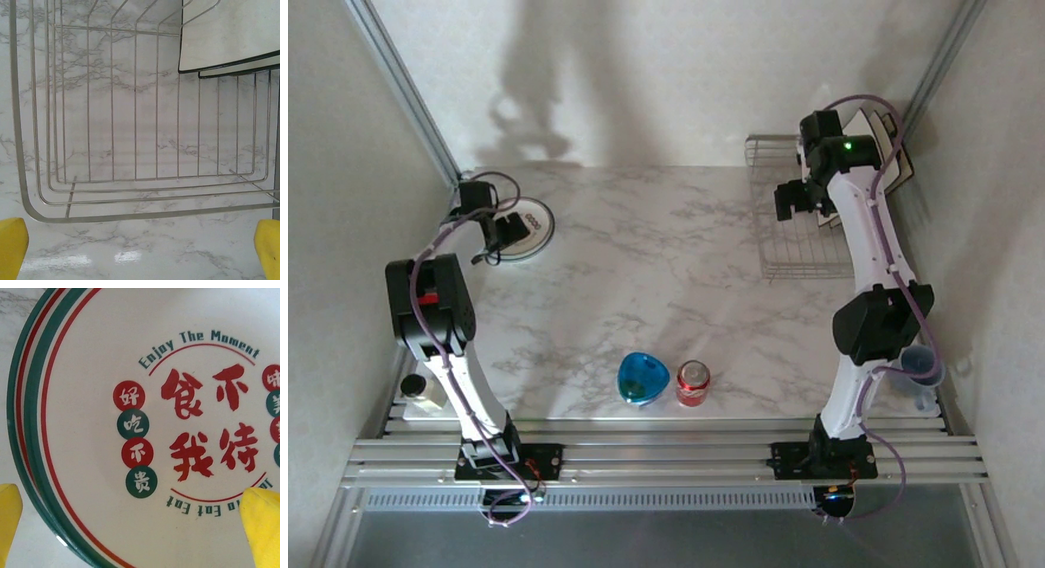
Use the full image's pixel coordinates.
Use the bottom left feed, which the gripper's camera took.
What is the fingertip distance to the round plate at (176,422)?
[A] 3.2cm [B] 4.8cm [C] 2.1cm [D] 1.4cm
[B] 4.8cm
